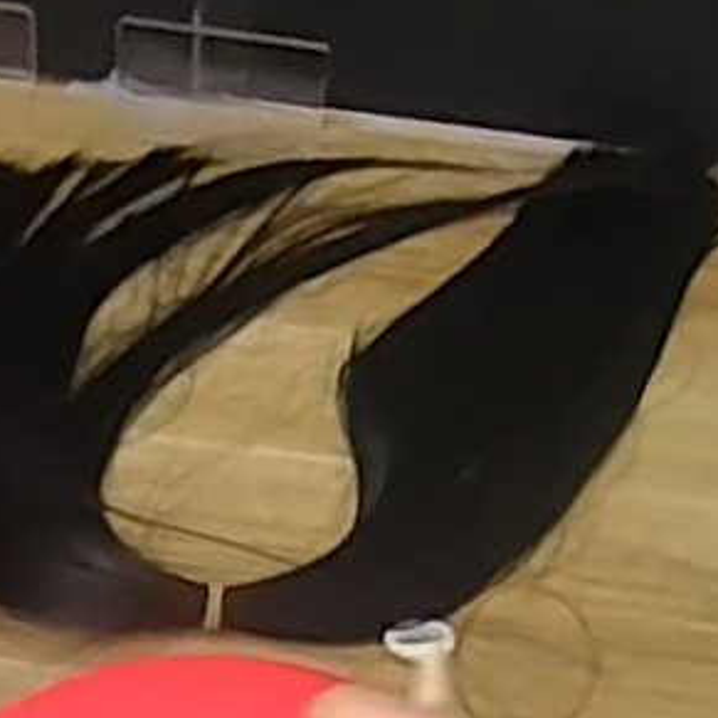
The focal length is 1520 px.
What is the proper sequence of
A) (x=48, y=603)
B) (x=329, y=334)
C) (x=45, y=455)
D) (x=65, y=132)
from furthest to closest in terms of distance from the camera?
(x=65, y=132), (x=329, y=334), (x=45, y=455), (x=48, y=603)

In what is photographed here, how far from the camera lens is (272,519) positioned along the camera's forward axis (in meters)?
0.443

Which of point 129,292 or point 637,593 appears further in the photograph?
point 129,292

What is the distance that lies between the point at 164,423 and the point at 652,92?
363 mm

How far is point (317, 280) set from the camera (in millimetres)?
532

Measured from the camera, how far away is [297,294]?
0.525 metres

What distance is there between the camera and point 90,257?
52.9cm

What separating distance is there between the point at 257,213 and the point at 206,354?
77 mm

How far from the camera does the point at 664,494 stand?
1.544ft

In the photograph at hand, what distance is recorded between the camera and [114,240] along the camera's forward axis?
538mm

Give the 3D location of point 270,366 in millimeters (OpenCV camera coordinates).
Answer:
(-29, 2, 494)

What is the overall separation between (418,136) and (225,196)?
0.272 ft

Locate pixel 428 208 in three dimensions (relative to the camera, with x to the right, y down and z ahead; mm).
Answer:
(25, -54, 565)

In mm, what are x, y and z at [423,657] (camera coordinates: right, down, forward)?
(18, 82, 414)

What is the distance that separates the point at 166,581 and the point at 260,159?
8.16 inches

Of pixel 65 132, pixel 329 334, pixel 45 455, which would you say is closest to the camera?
pixel 45 455

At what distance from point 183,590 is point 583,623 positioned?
4.44 inches

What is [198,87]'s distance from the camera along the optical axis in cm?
59.6

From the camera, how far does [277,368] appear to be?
49.4 cm

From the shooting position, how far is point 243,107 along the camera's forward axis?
59.6 cm

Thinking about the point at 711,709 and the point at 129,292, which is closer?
the point at 711,709

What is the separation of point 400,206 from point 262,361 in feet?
0.329

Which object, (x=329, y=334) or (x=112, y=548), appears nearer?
(x=112, y=548)
